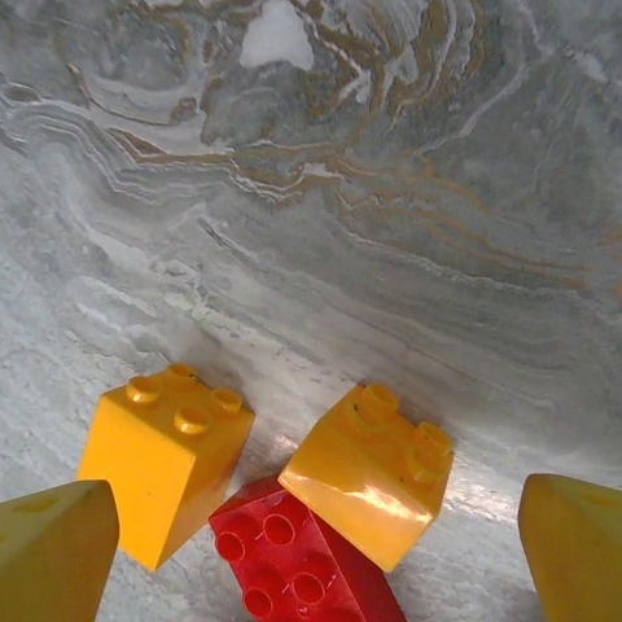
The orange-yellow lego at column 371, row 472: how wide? My estimate is 1.2in.
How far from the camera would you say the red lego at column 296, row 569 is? It's 5.1in away.
